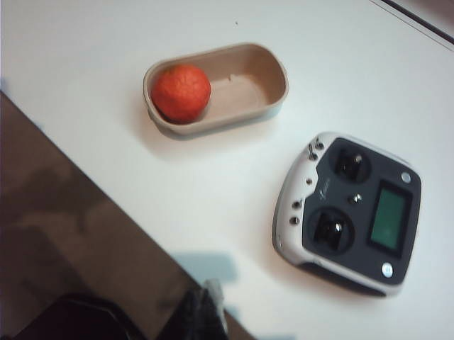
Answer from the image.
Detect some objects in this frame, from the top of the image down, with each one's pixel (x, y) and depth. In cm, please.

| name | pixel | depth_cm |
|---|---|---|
| beige oval tray | [247, 81] | 48.7 |
| white black remote controller | [347, 207] | 36.1 |

